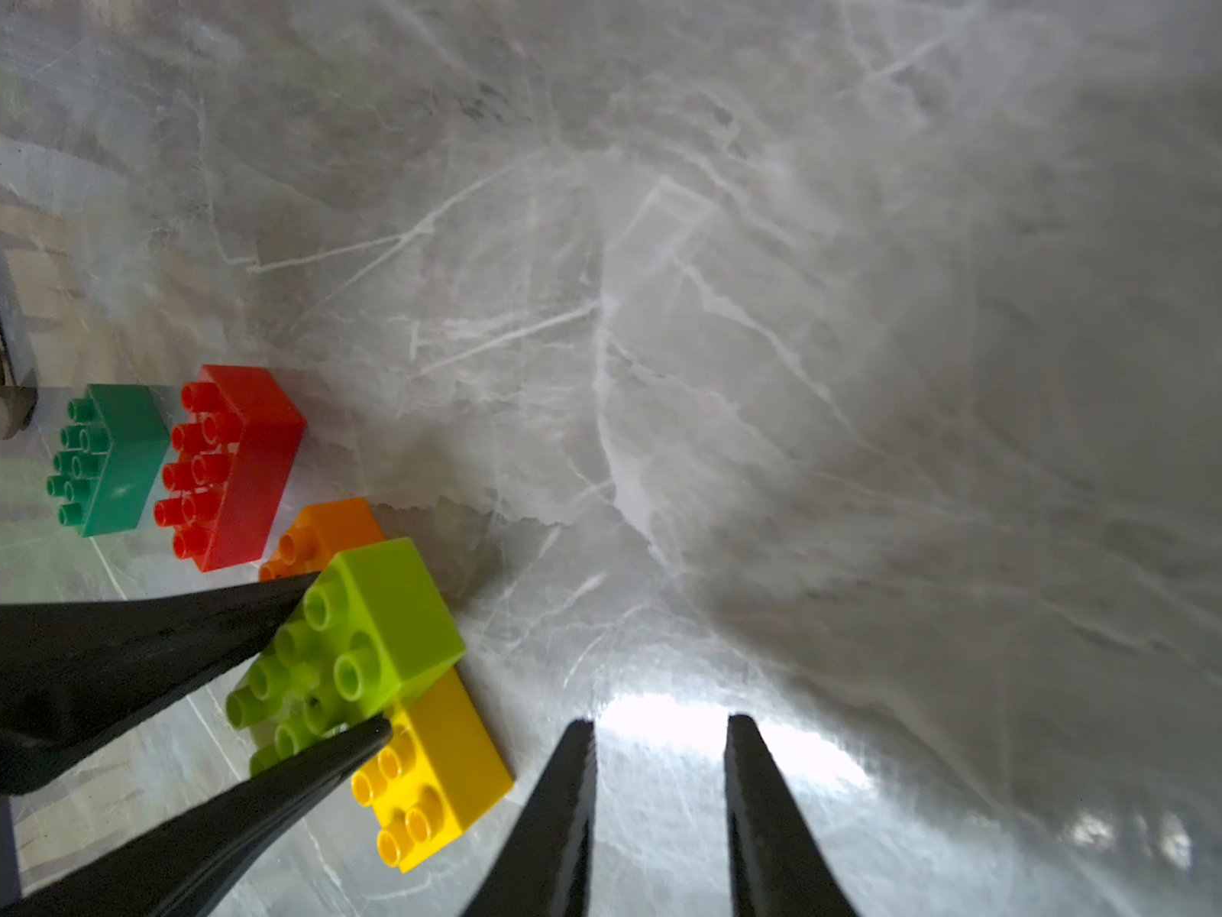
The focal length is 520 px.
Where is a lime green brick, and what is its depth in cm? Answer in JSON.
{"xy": [366, 641], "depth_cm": 11.3}
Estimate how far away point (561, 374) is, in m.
0.13
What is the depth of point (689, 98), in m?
0.11
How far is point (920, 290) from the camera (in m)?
0.09
